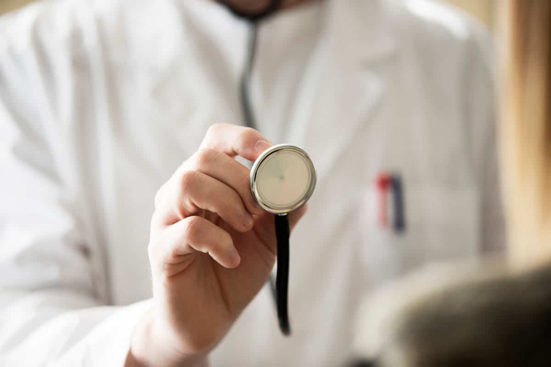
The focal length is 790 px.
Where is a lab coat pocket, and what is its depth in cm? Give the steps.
Position in the image: (421, 232)
Edges: (359, 247), (478, 212)
Span in the image = √((478 - 359)² + (247 - 212)²) = 124 px
Physical span ≈ 12.2 cm
Distance = focal length · physical span / span in the image = 790 · 12.2 / 124 = 77.7 cm
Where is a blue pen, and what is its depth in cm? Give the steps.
Position in the image: (398, 204)
Edges: (396, 174), (400, 232)
Span in the image = √((400 - 396)² + (232 - 174)²) = 58 px
Physical span ≈ 5.6 cm
Distance = focal length · physical span / span in the image = 790 · 5.6 / 58 = 76.3 cm
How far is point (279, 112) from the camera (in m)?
0.68
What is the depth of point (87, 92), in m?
0.64
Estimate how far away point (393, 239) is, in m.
0.76
